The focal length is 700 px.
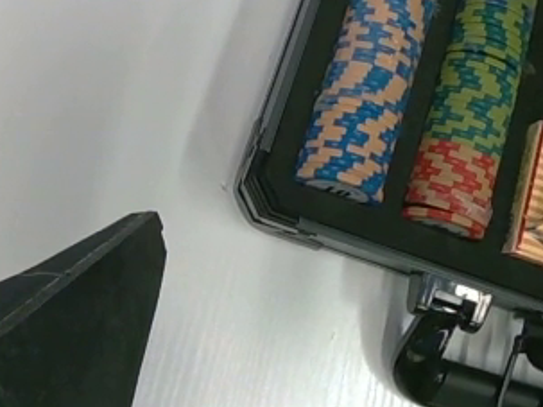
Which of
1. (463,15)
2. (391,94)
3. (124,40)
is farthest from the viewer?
(124,40)

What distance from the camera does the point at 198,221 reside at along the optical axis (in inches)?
13.32

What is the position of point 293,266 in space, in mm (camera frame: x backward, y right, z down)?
(-345, 11, 30)

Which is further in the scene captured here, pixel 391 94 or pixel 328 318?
pixel 328 318

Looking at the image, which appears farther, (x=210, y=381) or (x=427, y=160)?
(x=210, y=381)

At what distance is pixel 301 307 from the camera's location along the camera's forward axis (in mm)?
344

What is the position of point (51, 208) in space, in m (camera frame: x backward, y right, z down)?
(-0.325, -0.097, 0.002)

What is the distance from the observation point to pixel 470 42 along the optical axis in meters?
0.31

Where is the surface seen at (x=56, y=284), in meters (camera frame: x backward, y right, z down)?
(-0.109, -0.031, 0.012)

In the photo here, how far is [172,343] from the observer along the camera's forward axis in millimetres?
330

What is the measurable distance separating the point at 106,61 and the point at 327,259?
0.465 ft

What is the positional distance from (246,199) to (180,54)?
0.09 m

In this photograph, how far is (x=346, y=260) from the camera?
351mm

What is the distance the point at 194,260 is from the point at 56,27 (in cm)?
12.7

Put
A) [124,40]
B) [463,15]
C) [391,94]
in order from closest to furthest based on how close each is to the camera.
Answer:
[391,94] → [463,15] → [124,40]

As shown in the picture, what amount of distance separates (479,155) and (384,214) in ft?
0.16

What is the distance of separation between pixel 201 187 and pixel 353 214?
0.260 ft

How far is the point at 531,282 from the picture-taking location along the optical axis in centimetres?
31.4

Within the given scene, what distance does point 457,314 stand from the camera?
0.31 metres

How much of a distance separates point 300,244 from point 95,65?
0.422ft

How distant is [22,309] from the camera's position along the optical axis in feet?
0.33

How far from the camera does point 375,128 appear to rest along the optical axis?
292mm
